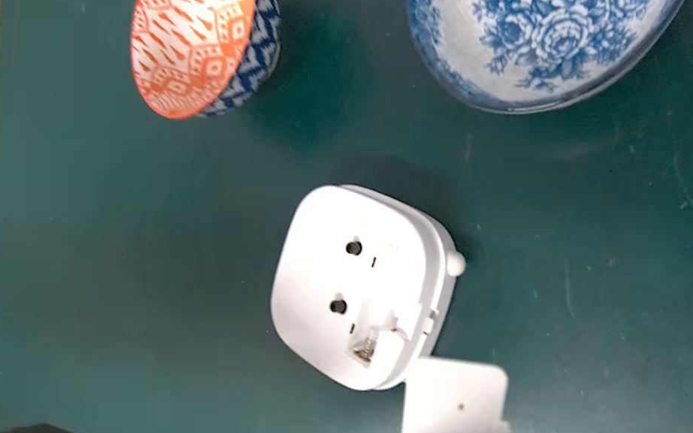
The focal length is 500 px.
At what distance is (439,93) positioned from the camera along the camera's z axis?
28.5 centimetres

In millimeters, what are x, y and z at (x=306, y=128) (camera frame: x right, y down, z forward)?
(-25, -53, 337)

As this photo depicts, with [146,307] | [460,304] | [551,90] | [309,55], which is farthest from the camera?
[146,307]

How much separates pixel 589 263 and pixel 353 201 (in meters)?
0.12

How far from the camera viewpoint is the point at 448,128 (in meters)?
0.28

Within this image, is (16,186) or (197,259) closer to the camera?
(197,259)

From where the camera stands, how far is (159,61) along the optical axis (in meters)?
0.34

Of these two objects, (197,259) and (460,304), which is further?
(197,259)

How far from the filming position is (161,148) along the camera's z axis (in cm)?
42.3

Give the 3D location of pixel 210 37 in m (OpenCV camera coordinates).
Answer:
(-0.087, -0.108, 0.340)

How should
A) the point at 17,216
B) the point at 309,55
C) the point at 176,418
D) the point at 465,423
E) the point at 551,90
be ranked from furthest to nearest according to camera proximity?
the point at 17,216 → the point at 176,418 → the point at 309,55 → the point at 551,90 → the point at 465,423

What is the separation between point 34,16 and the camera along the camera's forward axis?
0.58 metres

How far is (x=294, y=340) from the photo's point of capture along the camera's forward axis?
266 mm

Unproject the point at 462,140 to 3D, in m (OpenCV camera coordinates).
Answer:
(0.064, -0.038, 0.274)

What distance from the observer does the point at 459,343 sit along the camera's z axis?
0.854 feet

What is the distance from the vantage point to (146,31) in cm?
35.0

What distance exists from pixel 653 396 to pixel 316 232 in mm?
174

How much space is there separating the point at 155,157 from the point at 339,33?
190 millimetres

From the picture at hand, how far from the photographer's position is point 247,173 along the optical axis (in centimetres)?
36.4

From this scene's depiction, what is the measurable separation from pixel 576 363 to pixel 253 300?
0.21 m

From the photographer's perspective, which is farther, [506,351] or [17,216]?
[17,216]

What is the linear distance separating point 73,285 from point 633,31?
474 mm
